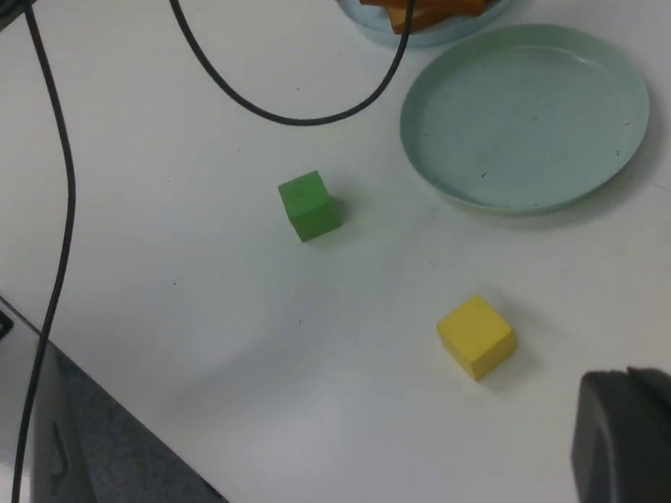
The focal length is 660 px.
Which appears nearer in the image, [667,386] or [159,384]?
[667,386]

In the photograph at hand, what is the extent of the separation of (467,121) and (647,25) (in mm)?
171

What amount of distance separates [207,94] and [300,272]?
0.239 metres

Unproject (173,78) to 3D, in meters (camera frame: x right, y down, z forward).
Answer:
(-0.164, -0.175, 0.679)

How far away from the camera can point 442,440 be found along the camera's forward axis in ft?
1.359

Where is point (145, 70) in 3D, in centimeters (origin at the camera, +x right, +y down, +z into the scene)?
(-19.7, -18.8, 69.9)

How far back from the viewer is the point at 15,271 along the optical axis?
1.958ft

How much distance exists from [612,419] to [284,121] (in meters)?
0.523

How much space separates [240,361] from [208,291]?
0.072m

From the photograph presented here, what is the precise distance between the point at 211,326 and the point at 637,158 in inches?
13.51

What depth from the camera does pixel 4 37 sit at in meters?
0.810

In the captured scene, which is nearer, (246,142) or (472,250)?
(472,250)

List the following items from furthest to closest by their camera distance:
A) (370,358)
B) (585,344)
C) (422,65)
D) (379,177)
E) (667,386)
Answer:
(422,65) → (379,177) → (370,358) → (585,344) → (667,386)

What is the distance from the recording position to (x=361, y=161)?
1.811ft

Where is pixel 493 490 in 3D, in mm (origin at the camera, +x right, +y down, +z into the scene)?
(95, 143, 390)

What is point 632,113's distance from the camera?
0.496m

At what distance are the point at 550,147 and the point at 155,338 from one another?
33.9cm

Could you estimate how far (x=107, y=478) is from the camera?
52.58 inches

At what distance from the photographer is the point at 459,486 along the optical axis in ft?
1.302

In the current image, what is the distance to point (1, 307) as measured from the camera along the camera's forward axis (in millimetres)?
581

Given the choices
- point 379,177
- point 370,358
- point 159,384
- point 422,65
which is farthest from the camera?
point 422,65

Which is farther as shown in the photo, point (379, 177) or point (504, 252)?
point (379, 177)

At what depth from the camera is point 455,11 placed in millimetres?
573
